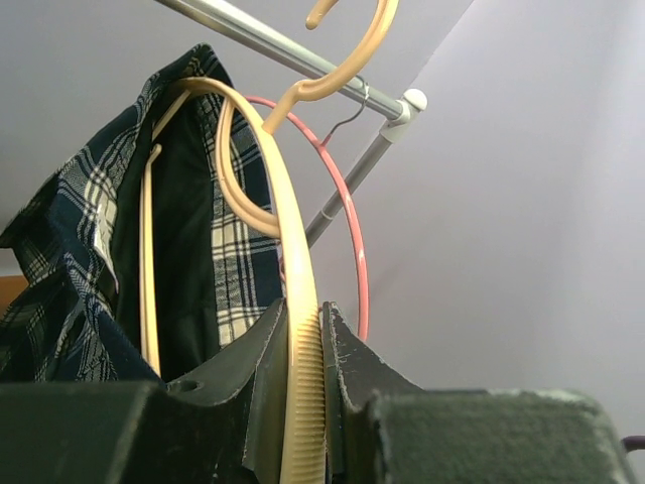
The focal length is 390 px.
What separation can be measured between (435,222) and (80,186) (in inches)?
27.91

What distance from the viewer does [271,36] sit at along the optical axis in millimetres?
279

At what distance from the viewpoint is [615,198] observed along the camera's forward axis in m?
0.621

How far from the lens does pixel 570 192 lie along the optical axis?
26.03 inches

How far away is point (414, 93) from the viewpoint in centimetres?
45.0

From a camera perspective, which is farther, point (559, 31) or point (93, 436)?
point (559, 31)

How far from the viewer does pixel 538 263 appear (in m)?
0.695

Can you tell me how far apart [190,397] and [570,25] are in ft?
2.751

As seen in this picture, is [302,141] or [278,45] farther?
[302,141]

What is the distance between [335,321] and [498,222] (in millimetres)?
700

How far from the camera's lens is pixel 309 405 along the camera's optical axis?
110 millimetres

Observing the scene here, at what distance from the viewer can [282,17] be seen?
22.59 inches

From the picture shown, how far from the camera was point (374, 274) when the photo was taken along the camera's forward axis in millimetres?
914

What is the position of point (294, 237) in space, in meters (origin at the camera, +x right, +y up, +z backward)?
(-0.012, 0.003, -0.140)

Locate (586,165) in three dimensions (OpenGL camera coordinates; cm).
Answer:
(42.7, 13.2, -64.7)

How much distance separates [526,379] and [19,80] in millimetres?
881

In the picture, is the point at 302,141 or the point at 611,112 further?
the point at 302,141

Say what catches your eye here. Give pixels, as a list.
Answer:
- skirt (242, 252)
